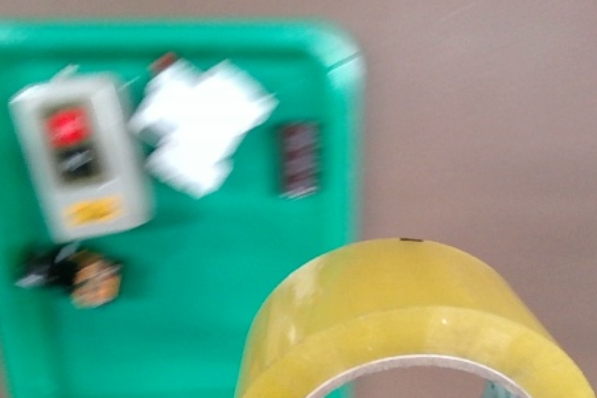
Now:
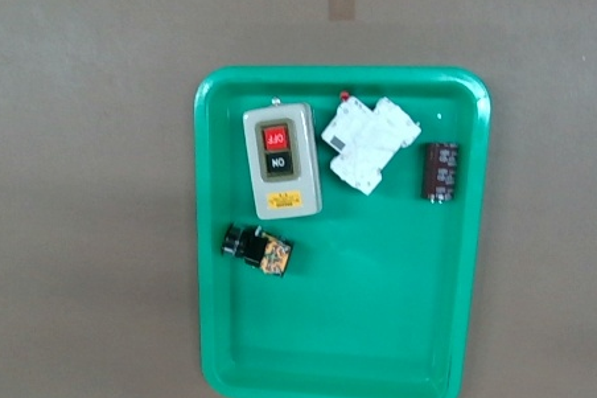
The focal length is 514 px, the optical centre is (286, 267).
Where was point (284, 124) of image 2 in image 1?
[79, 108]
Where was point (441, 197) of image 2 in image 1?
[305, 190]
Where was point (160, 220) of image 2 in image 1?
out of view
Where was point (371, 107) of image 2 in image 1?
[203, 77]
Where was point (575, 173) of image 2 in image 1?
[457, 151]
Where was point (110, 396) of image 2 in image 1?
out of view
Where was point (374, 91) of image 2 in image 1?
[204, 56]
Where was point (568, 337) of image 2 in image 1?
hidden
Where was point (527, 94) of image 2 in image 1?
[398, 55]
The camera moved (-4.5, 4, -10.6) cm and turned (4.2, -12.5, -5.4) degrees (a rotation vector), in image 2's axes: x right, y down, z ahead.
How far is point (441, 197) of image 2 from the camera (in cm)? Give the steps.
Match in image 1: (305, 190)
Lens distortion: small
With the camera's turn undone = (305, 190) rotated by (-4.2, 12.5, 5.4) degrees = (425, 234)
Shift in y = 234 - 197 = 37 px
Pixels from centre = 234 - 267 = -33 px
Depth = (focal length * move down - pixels from centre * move ahead) / shift = (514 * 4 - (-33) * (-10.6)) / 37 = (2056 - 349.8) / 37 = 1706.2 / 37 = 46.1 cm
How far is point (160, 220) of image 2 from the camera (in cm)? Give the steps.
Match in image 1: out of view, so can't triangulate
Estimated depth: about 52.9 cm
